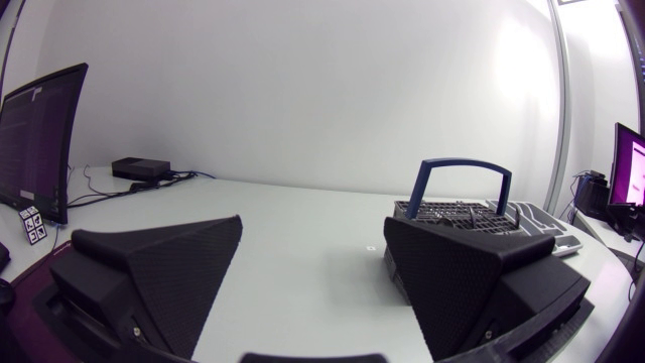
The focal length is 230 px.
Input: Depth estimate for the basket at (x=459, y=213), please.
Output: Looks like 34.1 centimetres.
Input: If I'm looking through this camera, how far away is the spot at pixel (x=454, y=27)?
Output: Its depth is about 67.9 centimetres.
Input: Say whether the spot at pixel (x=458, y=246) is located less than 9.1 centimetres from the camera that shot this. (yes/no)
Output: yes
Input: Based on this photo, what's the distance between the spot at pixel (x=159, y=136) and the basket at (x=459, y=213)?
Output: The distance is about 99.5 centimetres.
